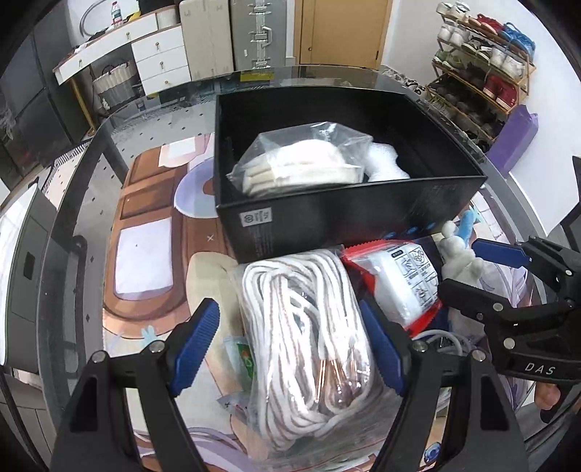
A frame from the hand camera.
<question>Point to a cartoon-print mat. If something is missing from the image, reply 'None'.</question>
<answer>x=145, y=254</answer>
<question>If you measured straight from the point at x=206, y=280 to the red-edged white packet at x=399, y=283 with a ruler, what would you get in millimetres? A rough figure will do. Write numbers in words. If something is missing from the image, reply 'None'.</question>
<answer>one hundred twenty-four millimetres</answer>
<question>Is the camera closer to the point at x=410, y=85 than to the point at x=279, y=288? Write 1 for yes and 0 for no.</question>
<answer>0</answer>
<question>Where in the image can you see a black box? If something is missing from the image, reply 'None'.</question>
<answer>x=349, y=222</answer>
<question>Based on this photo, what's the distance between the point at x=462, y=154 and the bagged white cloth at x=305, y=163 in millimetres? A rough figure will do. Write numbers in words. If something is missing from the image, reply 'None'.</question>
<answer>one hundred thirty-five millimetres</answer>
<question>What's the range from the camera to the point at x=366, y=337 in millimetres? A rough figure will do. Write numbers in words.</question>
<answer>eighty-nine millimetres</answer>
